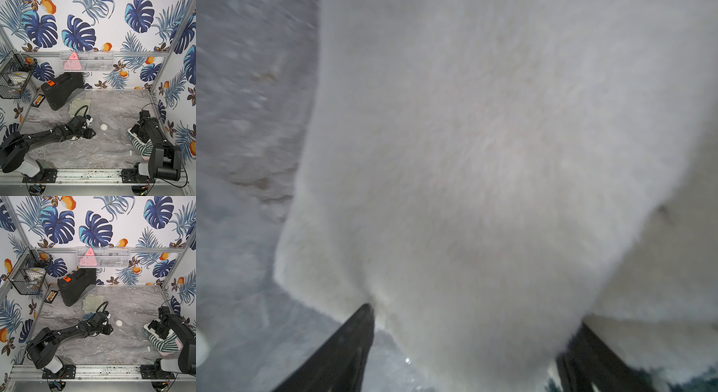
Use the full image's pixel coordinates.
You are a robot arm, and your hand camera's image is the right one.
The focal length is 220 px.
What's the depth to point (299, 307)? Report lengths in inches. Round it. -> 7 in
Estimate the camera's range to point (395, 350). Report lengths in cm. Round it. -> 19 cm
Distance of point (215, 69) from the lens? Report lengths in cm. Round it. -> 13 cm
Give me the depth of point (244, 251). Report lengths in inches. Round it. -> 7 in
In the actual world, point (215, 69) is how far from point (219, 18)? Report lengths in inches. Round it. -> 1 in
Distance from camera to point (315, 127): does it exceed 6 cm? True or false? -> True
